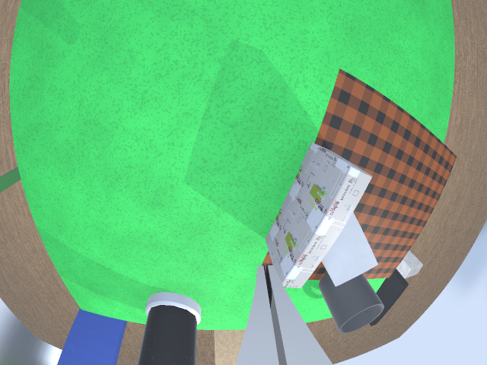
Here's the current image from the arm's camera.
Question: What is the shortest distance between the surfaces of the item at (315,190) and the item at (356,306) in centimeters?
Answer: 11.0

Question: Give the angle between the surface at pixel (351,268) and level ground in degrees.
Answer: 54

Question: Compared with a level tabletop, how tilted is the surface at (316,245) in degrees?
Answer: 0

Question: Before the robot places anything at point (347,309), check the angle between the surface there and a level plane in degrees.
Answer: 90

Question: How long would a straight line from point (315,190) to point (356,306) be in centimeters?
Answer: 18.1

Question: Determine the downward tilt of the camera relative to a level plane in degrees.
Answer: 66

